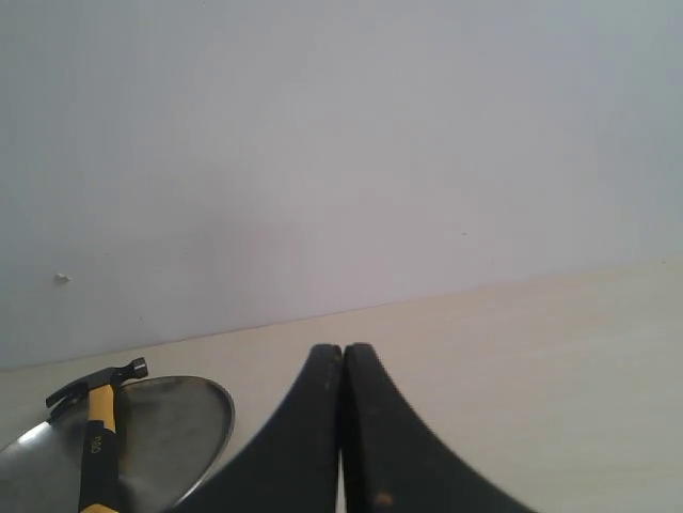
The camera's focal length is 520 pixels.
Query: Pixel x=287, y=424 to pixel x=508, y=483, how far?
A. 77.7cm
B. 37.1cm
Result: B.
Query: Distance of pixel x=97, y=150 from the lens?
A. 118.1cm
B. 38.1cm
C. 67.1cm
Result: C.
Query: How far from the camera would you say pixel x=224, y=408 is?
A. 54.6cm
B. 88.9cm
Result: A.
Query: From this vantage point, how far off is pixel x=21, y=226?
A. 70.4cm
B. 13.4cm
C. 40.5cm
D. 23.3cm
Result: A.
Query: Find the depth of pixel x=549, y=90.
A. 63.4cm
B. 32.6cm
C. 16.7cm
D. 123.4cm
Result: A.
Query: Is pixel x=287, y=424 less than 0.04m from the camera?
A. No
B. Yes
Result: A.
